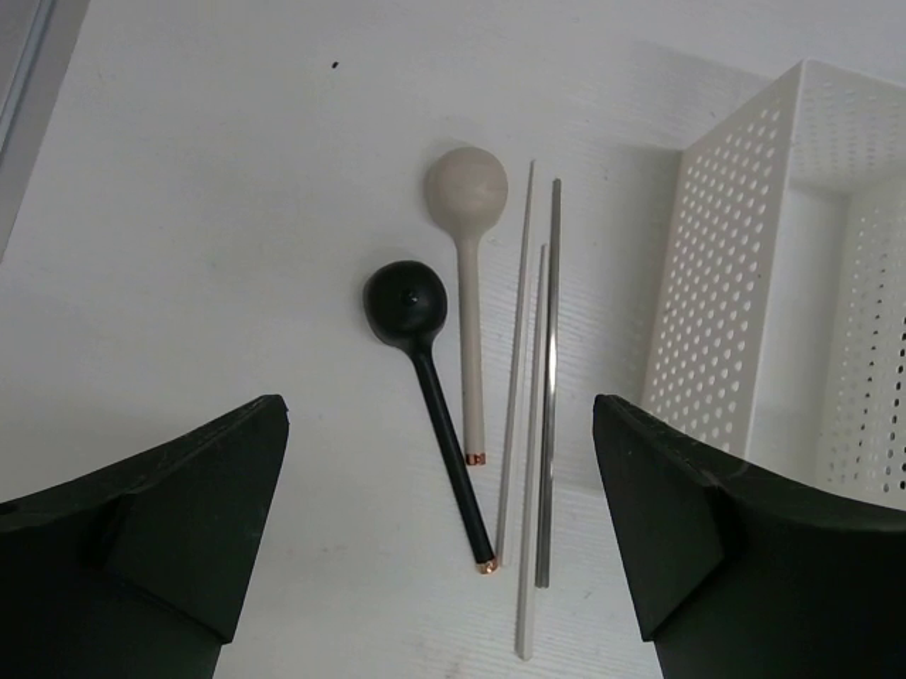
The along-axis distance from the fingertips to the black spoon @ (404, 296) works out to 12.0 cm.
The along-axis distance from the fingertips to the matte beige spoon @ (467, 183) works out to 17.3 cm.
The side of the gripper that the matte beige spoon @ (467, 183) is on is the right.
